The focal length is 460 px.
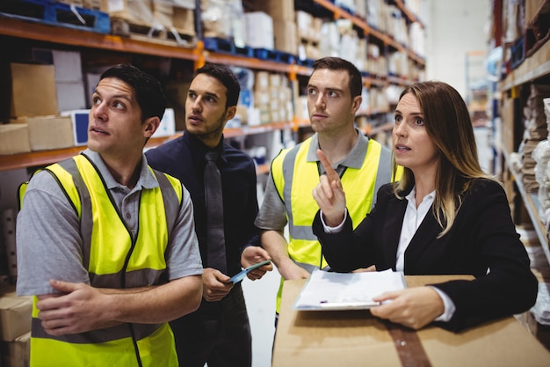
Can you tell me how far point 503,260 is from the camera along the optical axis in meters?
1.26

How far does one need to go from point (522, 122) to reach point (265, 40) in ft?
8.48

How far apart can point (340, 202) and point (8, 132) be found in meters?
1.71

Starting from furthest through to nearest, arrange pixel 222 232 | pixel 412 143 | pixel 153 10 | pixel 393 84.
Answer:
1. pixel 393 84
2. pixel 153 10
3. pixel 222 232
4. pixel 412 143

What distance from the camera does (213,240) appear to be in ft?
7.11

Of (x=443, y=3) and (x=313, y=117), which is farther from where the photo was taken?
(x=443, y=3)

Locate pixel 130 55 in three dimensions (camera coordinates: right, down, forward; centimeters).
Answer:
(-129, -114, 411)

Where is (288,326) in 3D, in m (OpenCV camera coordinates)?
(0.03, 0.36, 1.15)

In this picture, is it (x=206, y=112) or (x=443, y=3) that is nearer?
(x=206, y=112)

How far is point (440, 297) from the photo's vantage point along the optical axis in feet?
3.77

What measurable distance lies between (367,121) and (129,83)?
817 centimetres

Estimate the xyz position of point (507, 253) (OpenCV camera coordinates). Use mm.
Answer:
(642, 194, 1268)

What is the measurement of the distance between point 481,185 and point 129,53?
3465 millimetres

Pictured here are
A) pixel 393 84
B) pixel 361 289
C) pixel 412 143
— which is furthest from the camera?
pixel 393 84

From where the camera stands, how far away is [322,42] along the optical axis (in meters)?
6.62

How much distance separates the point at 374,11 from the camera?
352 inches

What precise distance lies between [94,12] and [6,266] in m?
1.55

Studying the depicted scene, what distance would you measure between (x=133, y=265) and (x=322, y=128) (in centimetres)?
119

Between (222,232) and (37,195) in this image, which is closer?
(37,195)

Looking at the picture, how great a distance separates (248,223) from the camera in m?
2.46

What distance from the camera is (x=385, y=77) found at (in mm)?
10398

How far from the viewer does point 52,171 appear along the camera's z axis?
140 centimetres

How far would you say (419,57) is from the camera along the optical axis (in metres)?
14.7
